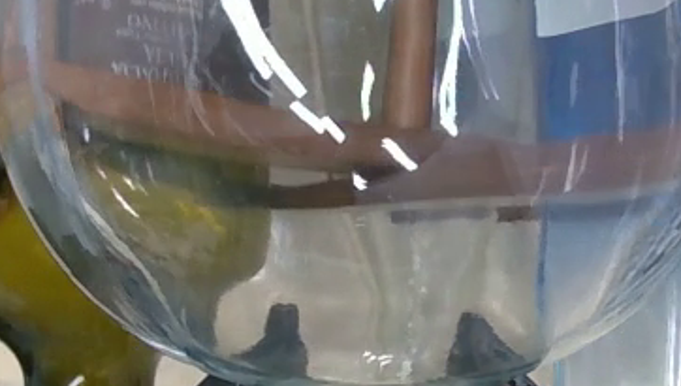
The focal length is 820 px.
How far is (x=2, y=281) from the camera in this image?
0.182 meters

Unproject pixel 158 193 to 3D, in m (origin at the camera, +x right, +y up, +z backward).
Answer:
(-0.022, 0.000, -0.103)

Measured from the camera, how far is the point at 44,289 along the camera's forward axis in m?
0.181

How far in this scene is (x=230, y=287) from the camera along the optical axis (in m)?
0.103

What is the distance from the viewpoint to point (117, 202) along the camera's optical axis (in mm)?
103

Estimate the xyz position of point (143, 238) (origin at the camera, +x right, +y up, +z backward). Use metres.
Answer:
(-0.024, -0.006, -0.103)

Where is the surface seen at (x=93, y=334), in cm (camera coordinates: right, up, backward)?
(-5.5, -3.2, -18.3)

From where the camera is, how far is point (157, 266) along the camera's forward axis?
104 millimetres

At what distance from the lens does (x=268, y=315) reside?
10.3 centimetres

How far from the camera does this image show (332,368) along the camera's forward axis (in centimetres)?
10.4

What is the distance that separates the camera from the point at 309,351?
4.06 inches

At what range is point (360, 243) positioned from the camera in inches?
3.95
